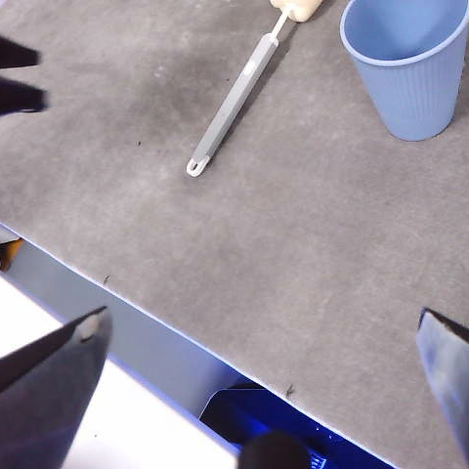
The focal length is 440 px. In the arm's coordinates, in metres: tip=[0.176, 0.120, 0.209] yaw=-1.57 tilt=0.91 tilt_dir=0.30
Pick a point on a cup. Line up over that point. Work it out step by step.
Cup: pixel (411, 68)
Going straight down, the gripper lands at: (366, 400)
Offset right in the image ≈ 0.060 m
Offset up in the image ≈ 0.178 m
Image right, in the arm's axes = (cos(yaw), sin(yaw)) = (cos(-1.57), sin(-1.57)) = (0.001, -1.000)
Image up, in the arm's axes = (-sin(yaw), cos(yaw)) = (1.000, 0.001)
Move = offset right × image right + offset up × image up = 0.060 × (0.001, -1.000) + 0.178 × (1.000, 0.001) = (0.178, -0.060) m
Goal = tip + move = (0.176, 0.120) + (0.178, -0.060) = (0.354, 0.060) m
Distance to move = √(0.178² + (-0.060)²) = 0.188 m
Lined up to begin with (within 0.02 m)? 0.188 ≥ 0.02, so no
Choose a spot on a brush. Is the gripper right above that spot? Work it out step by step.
Brush: pixel (235, 103)
Going straight down, the gripper lands at: (366, 400)
Offset right in the image ≈ -0.102 m
Offset up in the image ≈ 0.285 m
Image right, in the arm's axes = (cos(yaw), sin(yaw)) = (cos(-1.57), sin(-1.57)) = (0.001, -1.000)
Image up, in the arm's axes = (-sin(yaw), cos(yaw)) = (1.000, 0.001)
Move = offset right × image right + offset up × image up = -0.102 × (0.001, -1.000) + 0.285 × (1.000, 0.001) = (0.285, 0.102) m
Goal = tip + move = (0.176, 0.120) + (0.285, 0.102) = (0.461, 0.222) m
Distance to move = √(0.285² + 0.102²) = 0.303 m
Lined up (within 0.02 m)? 0.303 ≥ 0.02, so no
